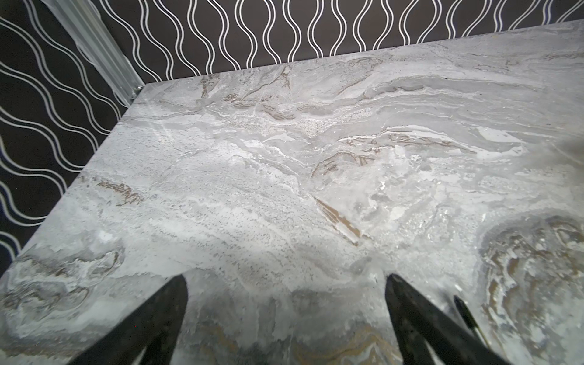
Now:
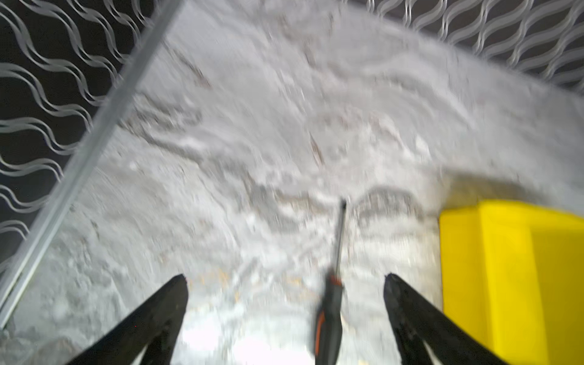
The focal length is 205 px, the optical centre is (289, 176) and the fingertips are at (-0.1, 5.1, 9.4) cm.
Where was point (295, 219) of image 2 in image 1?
out of view
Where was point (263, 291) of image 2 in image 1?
out of view
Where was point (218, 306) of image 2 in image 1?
out of view
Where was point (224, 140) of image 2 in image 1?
[162, 275]
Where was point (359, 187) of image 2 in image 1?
[458, 250]
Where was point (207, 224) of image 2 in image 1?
out of view
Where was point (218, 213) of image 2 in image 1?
out of view
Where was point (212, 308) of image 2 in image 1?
out of view
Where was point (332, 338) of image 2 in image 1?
out of view
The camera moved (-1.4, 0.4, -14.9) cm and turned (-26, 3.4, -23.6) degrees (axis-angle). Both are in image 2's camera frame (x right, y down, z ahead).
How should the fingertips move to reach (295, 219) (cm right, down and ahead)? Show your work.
Match in image 1: out of view, so can't triangulate
Depth by eye ~ 29.3 cm
Right of the camera ~ 0.9 cm
Down from the camera ~ 5.9 cm
From the fingertips = (right, down, depth) - fingertips = (0.9, 5.9, 29.3) - (-0.1, 5.1, 9.4) = (1.0, 0.8, 19.9) cm
Between the fingers? no
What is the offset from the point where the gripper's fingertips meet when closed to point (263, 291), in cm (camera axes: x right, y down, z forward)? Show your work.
Match in image 1: out of view, so can't triangulate
Depth by eye ~ 26.9 cm
Right of the camera ~ -3.4 cm
Down from the camera ~ 14.2 cm
From the fingertips = (right, down, depth) - fingertips = (-3.4, 14.2, 26.9) - (-0.1, 5.1, 9.4) = (-3.3, 9.1, 17.5) cm
Between the fingers? no
